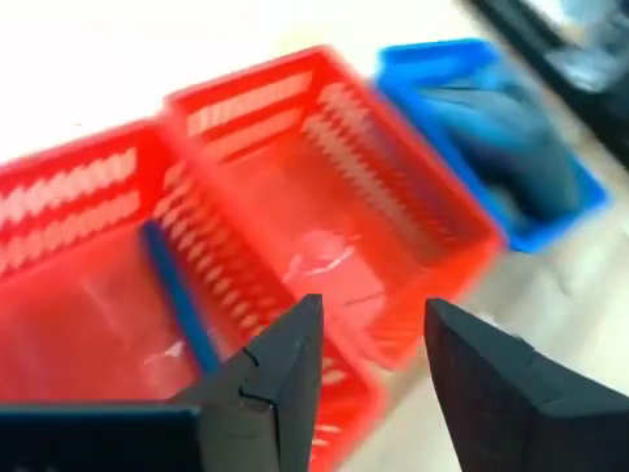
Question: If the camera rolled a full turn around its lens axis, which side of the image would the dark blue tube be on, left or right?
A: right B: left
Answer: B

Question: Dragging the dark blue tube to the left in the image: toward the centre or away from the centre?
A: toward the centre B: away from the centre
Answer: B

